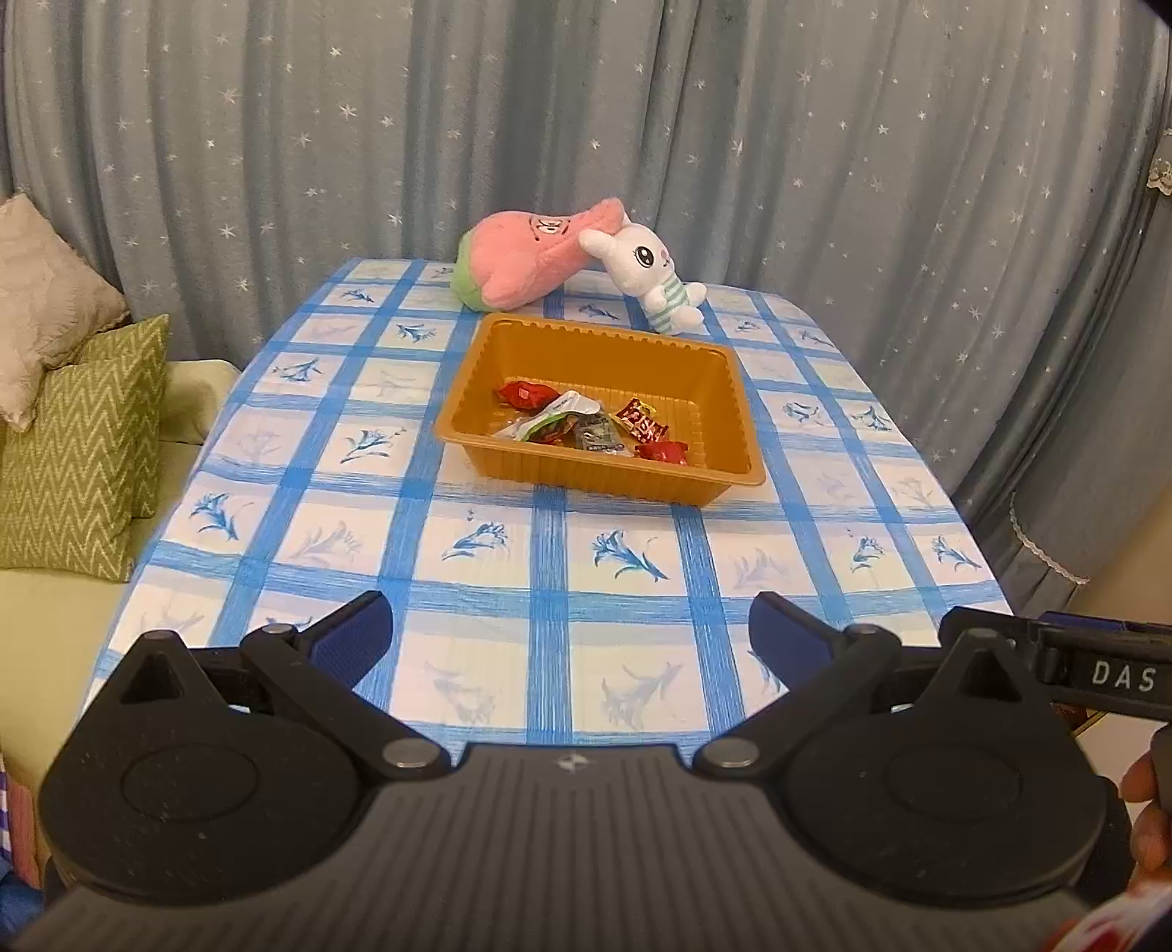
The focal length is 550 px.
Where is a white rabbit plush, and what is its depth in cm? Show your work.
Location: (636, 259)
Endpoints: (615, 234), (698, 329)
Size in pixels = sqrt((698 - 615)**2 + (329 - 234)**2) = 126 px
Actual size ~ 16.1 cm
Depth = focal length * actual size / size in pixels = 550 * 16.1 / 126 = 70.3 cm
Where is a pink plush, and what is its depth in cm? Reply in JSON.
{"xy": [514, 255], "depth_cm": 64.8}
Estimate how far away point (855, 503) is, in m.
0.51
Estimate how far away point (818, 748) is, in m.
0.06
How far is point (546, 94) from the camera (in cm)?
77.5
